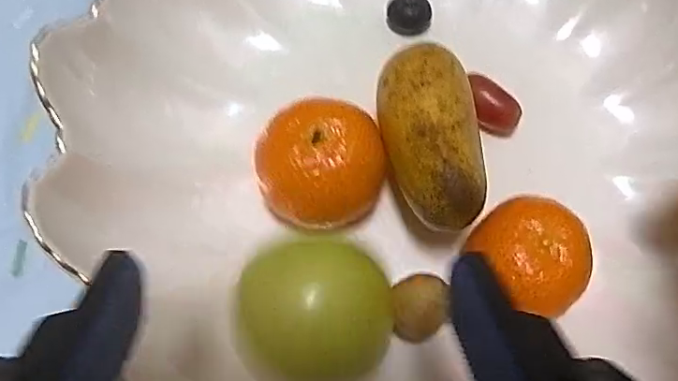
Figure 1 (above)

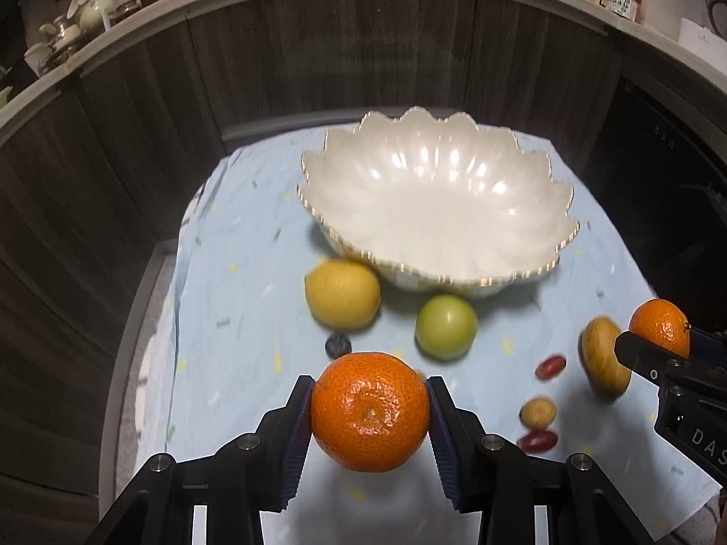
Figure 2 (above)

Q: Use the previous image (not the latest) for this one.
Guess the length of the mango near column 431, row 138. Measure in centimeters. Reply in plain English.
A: 6.8 centimeters.
